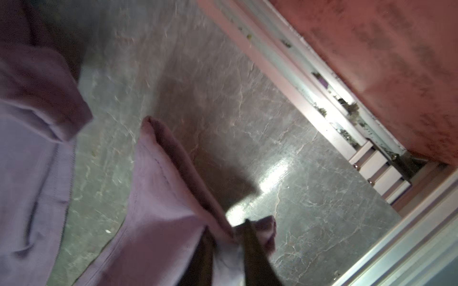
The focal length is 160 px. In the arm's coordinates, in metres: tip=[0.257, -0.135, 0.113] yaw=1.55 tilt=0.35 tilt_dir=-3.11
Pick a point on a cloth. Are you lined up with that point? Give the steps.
Cloth: pixel (45, 112)
Where the gripper would land: (228, 174)
Offset right in the picture ≈ -0.137 m
Offset up in the picture ≈ 0.065 m
Picture right, in the arm's axes = (cos(yaw), sin(yaw)) = (cos(1.55), sin(1.55)) = (0.021, 1.000)
Picture up, in the arm's axes = (-sin(yaw), cos(yaw)) = (-1.000, 0.021)
Move = offset right * picture right + offset up * picture up = -0.137 * (0.021, 1.000) + 0.065 * (-1.000, 0.021) = (-0.068, -0.136) m
Goal = tip + move = (0.257, -0.135) + (-0.068, -0.136) = (0.189, -0.271) m
Distance to move = sqrt((-0.068)^2 + (-0.136)^2) = 0.152 m
Lined up (within 0.02 m)? 0.152 >= 0.02, so no
